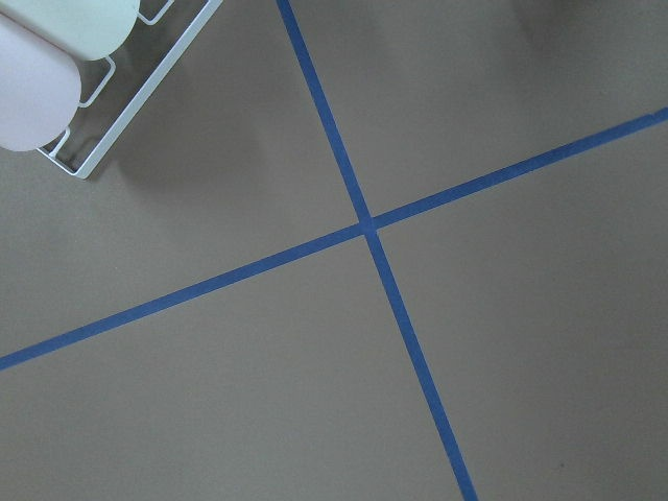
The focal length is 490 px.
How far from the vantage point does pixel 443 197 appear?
381 mm

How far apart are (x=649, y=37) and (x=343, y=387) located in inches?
14.25

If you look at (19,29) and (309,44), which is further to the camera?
(309,44)

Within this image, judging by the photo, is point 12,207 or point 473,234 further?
point 12,207

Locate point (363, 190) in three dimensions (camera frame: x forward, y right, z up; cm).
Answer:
(38.6, 2.3, 5.0)

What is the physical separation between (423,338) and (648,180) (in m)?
0.210

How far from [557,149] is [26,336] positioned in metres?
0.454

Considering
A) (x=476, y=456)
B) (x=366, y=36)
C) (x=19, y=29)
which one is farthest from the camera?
(x=366, y=36)

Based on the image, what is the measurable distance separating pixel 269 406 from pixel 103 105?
28.3 cm

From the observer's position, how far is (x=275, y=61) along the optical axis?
15.64 inches

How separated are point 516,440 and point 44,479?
14.86 inches

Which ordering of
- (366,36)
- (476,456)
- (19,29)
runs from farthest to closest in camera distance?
1. (366,36)
2. (476,456)
3. (19,29)

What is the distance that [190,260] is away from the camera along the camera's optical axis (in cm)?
39.4

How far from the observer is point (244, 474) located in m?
0.381

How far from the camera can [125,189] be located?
402 millimetres

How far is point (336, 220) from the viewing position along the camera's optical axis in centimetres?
38.6

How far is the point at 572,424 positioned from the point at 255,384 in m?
0.244

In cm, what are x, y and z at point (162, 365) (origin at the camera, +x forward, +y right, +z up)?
(39.1, -13.9, -9.1)

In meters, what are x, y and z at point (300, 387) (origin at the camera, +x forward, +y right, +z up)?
(0.382, -0.027, -0.106)

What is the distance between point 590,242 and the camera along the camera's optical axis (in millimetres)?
370

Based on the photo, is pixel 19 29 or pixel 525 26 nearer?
pixel 19 29

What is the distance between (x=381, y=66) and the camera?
1.280 ft

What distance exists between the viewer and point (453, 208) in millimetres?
380
